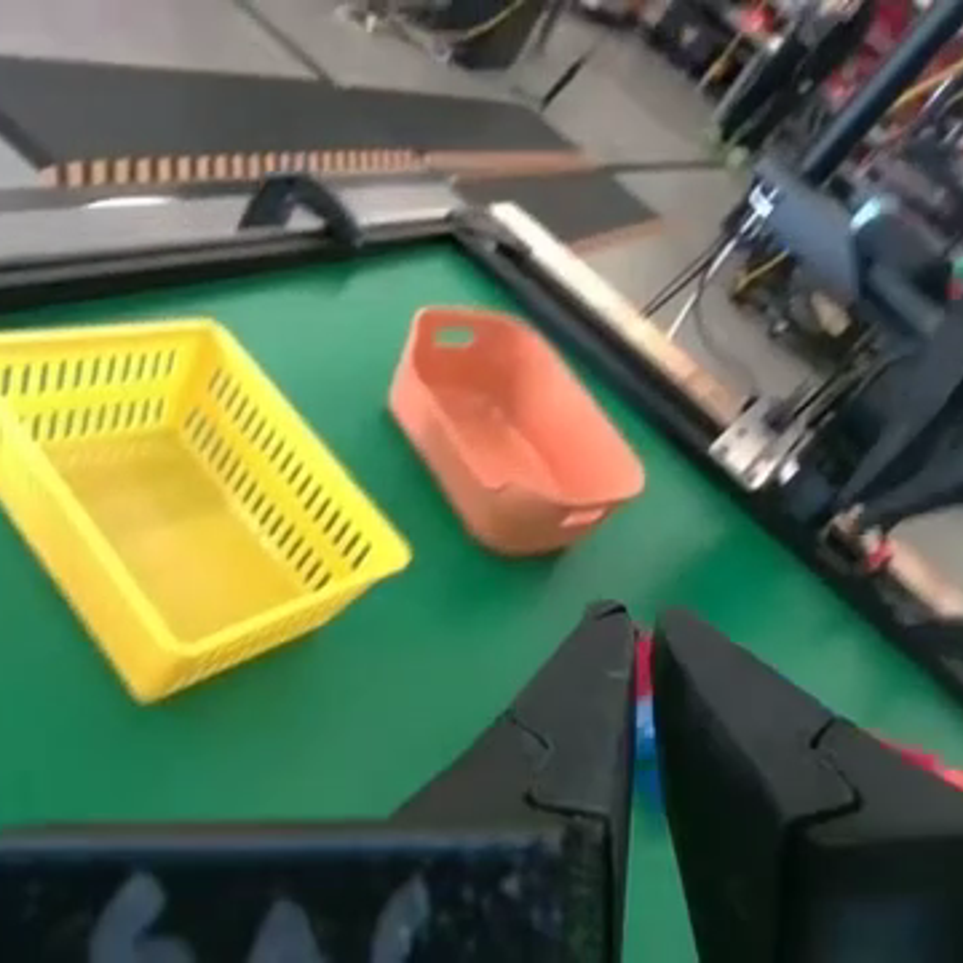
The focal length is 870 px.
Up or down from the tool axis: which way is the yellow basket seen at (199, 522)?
Down.

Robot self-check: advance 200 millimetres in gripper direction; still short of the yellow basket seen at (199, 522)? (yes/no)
Yes.

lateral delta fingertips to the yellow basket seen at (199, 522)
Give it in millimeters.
177 millimetres to the left.

